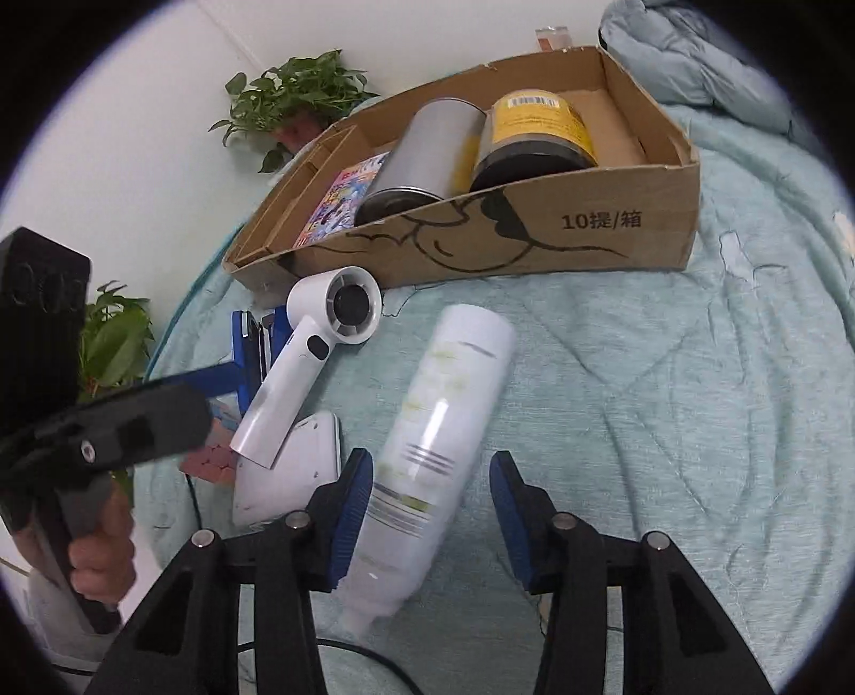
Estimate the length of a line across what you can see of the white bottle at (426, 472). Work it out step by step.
True size ≈ 4.5 cm
Endpoints: (380, 452), (465, 490)
Apparent size = √((465 - 380)² + (490 - 452)²) = 93 px
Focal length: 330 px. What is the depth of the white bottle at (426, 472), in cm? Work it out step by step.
Distance from the camera = focal length × true size / apparent size = 330 × 4.5 / 93 = 16.0 cm
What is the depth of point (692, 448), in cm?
12.2
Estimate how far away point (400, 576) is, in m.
0.131
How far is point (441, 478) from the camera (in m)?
0.144
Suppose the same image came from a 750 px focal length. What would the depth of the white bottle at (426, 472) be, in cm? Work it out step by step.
Distance from the camera = focal length × true size / apparent size = 750 × 4.5 / 93 = 36.3 cm
